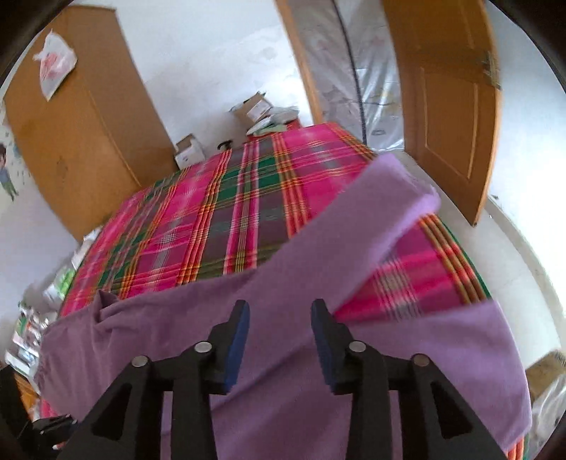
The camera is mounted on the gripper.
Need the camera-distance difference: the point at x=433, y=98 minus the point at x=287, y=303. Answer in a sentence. Seen from the camera, the point at x=433, y=98 lies further off than the point at x=287, y=303 by about 70.1 cm.
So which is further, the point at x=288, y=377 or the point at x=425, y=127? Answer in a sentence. Of the point at x=288, y=377 and the point at x=425, y=127, the more remote from the camera is the point at x=425, y=127.
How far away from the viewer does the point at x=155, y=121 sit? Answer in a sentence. The range from the camera to the point at x=155, y=121 is 105.9 cm.
